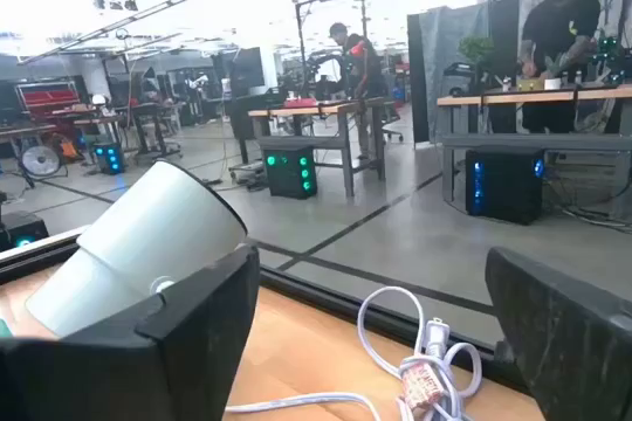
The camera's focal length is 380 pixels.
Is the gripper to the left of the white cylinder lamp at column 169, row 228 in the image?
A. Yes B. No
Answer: B
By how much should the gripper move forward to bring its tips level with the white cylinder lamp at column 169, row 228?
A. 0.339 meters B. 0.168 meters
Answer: B
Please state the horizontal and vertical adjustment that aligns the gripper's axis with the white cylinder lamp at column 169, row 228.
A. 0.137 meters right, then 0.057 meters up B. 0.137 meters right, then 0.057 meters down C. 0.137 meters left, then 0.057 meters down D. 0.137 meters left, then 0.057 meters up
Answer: C
